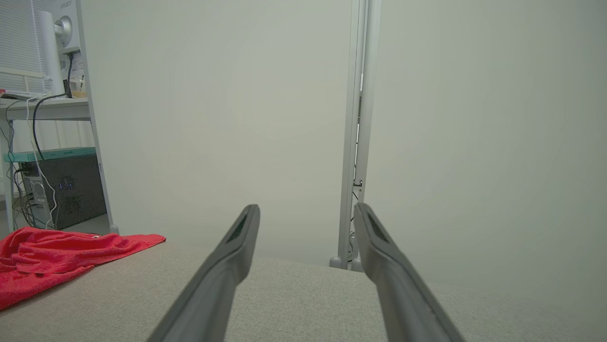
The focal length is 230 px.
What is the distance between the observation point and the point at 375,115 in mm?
633

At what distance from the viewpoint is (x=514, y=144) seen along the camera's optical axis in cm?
55.7

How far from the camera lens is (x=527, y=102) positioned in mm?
536

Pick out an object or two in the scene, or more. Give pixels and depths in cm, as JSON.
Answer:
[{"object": "computer tower", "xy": [61, 189], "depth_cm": 142.8}]

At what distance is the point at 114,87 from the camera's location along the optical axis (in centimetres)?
82.1

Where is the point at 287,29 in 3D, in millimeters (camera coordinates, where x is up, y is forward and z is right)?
(388, 645, -41)

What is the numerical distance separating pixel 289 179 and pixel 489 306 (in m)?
0.53

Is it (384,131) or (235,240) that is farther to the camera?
(384,131)

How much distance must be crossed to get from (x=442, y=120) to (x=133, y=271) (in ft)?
2.47

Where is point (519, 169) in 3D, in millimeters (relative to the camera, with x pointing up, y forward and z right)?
(2, 563, 534)

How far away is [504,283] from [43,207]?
227.0cm

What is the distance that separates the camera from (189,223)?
84.4 cm

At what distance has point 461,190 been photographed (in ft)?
1.99

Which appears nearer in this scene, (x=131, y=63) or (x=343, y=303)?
(x=343, y=303)

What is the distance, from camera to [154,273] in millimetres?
419

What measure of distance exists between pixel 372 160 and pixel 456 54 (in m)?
0.33

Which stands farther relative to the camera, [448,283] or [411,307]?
[448,283]

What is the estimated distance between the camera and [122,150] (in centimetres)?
86.2
